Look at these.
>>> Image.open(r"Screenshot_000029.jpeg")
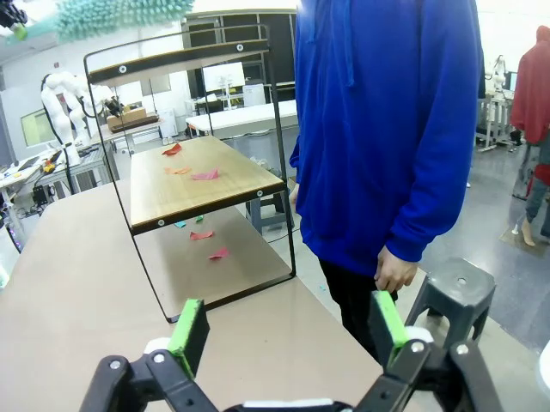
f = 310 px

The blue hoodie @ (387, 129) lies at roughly 440 millimetres from the camera.
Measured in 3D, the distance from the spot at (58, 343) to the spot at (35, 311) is 127 millimetres.
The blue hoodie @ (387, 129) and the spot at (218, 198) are 275 millimetres apart.
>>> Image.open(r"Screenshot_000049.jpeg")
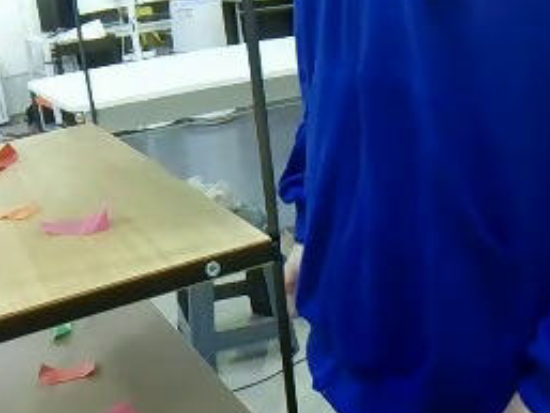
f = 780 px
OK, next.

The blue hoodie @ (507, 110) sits 469 millimetres from the camera.
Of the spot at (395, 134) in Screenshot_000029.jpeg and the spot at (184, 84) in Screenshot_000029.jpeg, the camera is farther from the spot at (184, 84) in Screenshot_000029.jpeg.
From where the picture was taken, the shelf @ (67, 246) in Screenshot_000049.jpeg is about 424 millimetres away.
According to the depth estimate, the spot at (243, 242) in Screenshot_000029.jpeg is 590 millimetres from the camera.
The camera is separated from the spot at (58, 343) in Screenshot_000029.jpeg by 367 millimetres.
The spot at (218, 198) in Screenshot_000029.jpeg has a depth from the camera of 378 millimetres.
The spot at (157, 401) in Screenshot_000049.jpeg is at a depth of 563 millimetres.
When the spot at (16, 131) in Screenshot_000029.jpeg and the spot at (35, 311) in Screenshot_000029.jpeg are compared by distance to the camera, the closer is the spot at (35, 311) in Screenshot_000029.jpeg.
